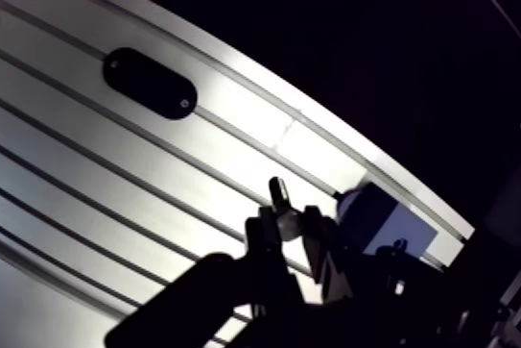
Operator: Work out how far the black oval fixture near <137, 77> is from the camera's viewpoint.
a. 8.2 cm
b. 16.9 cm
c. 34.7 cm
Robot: c
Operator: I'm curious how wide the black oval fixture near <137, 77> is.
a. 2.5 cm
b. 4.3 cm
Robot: b
